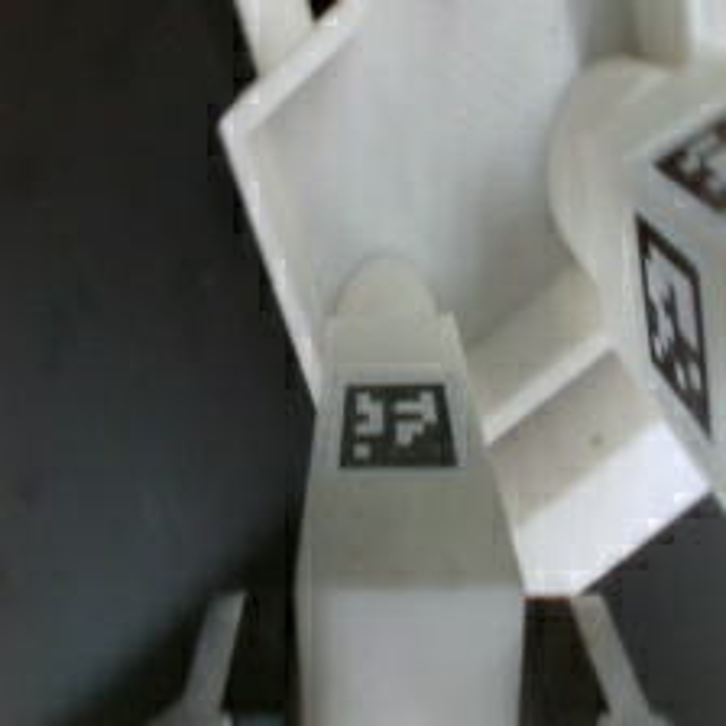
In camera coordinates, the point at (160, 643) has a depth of 176 mm.
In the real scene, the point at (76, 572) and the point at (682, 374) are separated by 174 mm, point to point.
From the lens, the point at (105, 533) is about 165 mm away.
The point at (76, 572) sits 168 mm from the camera.
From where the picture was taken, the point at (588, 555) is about 142 mm away.
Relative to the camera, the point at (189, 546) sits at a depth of 168 mm.
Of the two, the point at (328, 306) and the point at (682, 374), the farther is the point at (328, 306).
